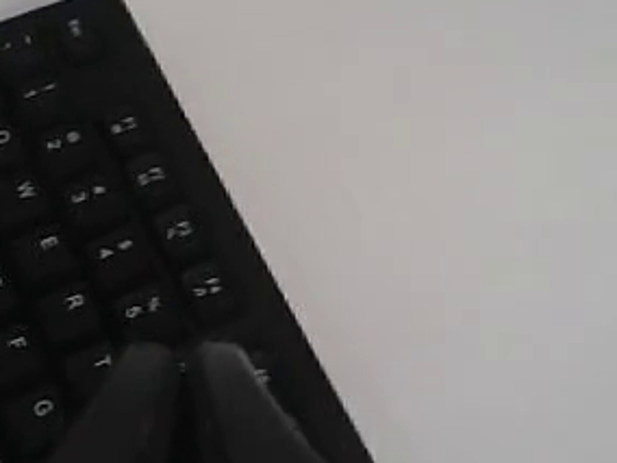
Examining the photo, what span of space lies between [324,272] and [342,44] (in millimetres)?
85

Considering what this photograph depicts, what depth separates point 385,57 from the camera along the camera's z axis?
1.224 ft

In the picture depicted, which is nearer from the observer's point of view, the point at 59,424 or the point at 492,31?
the point at 59,424

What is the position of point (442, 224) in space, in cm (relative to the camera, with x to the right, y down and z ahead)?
(4.2, -0.2, 35.1)

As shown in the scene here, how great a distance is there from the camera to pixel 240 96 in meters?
0.357

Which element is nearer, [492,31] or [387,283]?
[387,283]

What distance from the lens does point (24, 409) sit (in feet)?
0.916

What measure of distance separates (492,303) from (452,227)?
1.06 inches

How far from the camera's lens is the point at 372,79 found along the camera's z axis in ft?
1.209

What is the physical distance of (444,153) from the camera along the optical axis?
0.362 metres

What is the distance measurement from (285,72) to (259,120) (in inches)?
0.84

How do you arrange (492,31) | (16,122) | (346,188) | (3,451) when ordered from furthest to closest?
(492,31) > (346,188) > (16,122) > (3,451)

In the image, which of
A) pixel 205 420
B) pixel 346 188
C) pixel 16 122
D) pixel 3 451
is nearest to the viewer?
pixel 205 420

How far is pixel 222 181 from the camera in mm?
342

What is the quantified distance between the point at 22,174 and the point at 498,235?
0.151 m

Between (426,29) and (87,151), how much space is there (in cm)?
13.4

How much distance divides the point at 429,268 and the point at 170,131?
0.300 ft

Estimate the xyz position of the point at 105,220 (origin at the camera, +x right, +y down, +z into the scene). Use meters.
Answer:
(-0.059, -0.003, 0.306)

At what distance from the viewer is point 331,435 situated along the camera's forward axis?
292 mm

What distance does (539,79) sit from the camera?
0.380m

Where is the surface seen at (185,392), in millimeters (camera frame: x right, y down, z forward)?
(-12, 15, 103)

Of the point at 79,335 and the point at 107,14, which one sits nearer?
the point at 79,335

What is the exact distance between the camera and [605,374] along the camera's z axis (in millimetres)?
339
